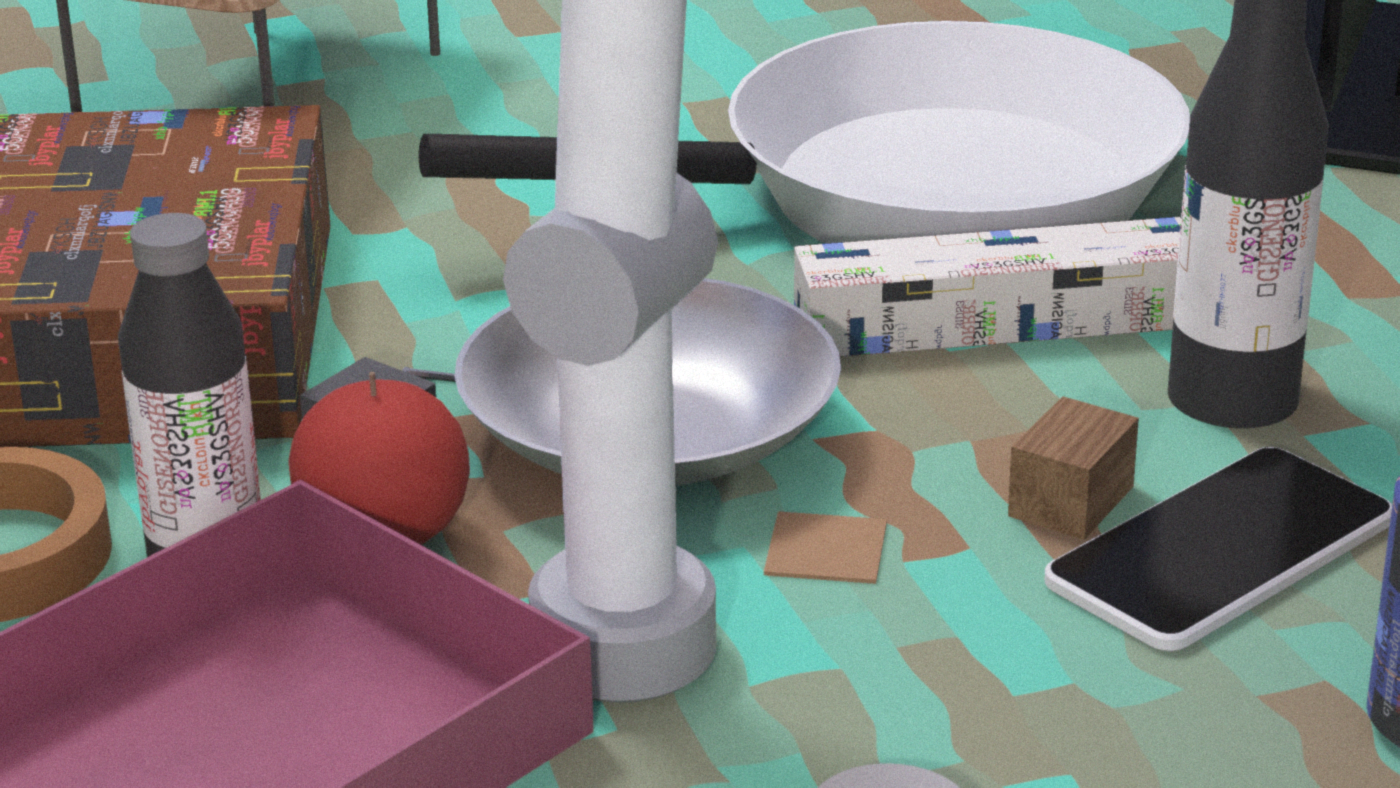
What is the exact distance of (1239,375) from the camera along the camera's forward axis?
126.3cm

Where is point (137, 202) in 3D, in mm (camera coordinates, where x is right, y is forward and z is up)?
(-266, 1334, 91)

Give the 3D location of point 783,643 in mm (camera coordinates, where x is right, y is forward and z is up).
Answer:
(34, 1135, -100)

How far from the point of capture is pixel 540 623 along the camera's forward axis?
1.078m

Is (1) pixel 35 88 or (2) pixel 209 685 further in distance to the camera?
(1) pixel 35 88

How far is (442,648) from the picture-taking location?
113.0 cm

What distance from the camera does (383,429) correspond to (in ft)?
3.797

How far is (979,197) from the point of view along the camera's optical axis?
147.6cm

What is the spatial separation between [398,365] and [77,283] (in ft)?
0.520

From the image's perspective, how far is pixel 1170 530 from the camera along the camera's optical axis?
1189mm

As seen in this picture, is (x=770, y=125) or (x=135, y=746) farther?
(x=770, y=125)

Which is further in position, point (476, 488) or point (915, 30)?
point (915, 30)

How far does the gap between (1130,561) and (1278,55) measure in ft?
0.742

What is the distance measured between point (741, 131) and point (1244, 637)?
1.474ft

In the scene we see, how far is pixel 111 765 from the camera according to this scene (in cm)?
106.6

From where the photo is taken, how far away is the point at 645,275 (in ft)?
3.314

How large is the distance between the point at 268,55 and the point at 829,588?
1.517 feet
